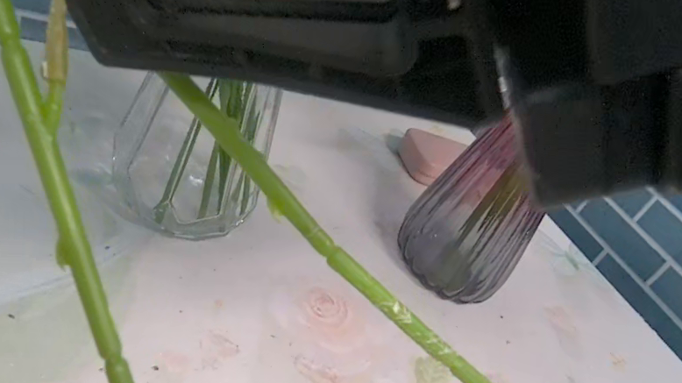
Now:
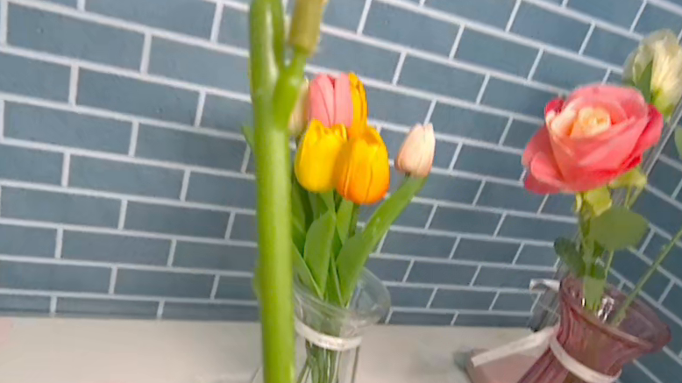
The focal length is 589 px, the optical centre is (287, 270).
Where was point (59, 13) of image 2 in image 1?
out of view
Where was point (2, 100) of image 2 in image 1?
out of view
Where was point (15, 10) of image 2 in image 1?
out of view
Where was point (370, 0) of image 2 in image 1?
out of view
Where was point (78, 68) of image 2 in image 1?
out of view
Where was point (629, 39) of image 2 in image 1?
out of view
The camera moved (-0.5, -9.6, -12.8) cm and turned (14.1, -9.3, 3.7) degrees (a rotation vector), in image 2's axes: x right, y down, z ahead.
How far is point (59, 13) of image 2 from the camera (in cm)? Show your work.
In image 1: out of view, so can't triangulate
Depth by eye ≈ 52.0 cm
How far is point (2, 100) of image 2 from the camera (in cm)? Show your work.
In image 1: out of view, so can't triangulate
Depth by eye ≈ 54.2 cm
